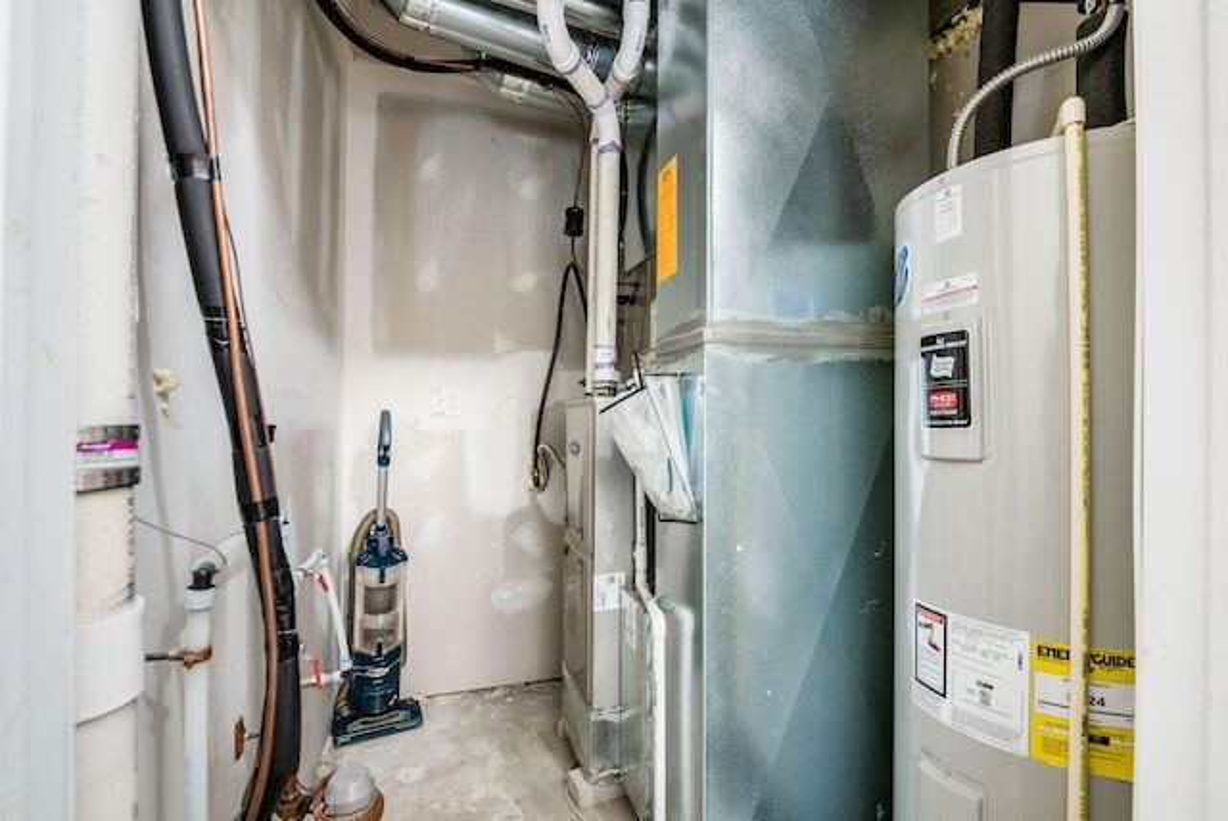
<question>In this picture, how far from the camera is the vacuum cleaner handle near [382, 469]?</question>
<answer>The camera is 2.04 metres from the vacuum cleaner handle near [382, 469].</answer>
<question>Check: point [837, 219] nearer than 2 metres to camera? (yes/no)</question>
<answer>Yes.</answer>
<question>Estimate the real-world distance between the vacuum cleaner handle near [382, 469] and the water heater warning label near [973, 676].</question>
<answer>Roughly 1.73 metres.</answer>
